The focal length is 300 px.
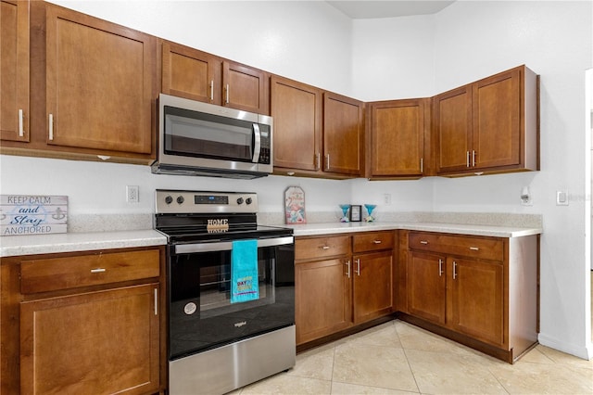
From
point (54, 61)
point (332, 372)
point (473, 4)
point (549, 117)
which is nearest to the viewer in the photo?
point (54, 61)

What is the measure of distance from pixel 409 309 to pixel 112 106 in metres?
2.89

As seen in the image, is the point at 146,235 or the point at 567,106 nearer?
the point at 146,235

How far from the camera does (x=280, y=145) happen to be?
8.30 feet

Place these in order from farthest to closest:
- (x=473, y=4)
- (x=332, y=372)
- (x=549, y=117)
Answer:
(x=473, y=4) > (x=549, y=117) > (x=332, y=372)

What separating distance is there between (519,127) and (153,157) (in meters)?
2.73

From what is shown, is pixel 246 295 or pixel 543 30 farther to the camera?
pixel 543 30

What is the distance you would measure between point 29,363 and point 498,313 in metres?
2.81

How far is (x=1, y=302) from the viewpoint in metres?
1.32

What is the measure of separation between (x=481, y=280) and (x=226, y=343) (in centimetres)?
192

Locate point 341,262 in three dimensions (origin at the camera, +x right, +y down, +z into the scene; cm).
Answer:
(38, 55, 251)

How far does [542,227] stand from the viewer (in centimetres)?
247

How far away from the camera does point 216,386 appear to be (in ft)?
5.88

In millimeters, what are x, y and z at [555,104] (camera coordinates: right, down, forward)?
(2070, -744, 2396)

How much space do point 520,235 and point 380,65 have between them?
227 cm

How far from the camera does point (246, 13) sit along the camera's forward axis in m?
2.71

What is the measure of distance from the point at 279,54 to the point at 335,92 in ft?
2.49

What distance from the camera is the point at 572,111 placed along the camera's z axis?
7.58 ft

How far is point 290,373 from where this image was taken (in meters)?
2.06

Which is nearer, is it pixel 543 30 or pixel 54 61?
pixel 54 61

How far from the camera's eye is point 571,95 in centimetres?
232

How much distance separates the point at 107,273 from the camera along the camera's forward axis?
5.03 feet

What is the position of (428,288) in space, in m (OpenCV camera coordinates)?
(1.18, 0.81, 2.67)
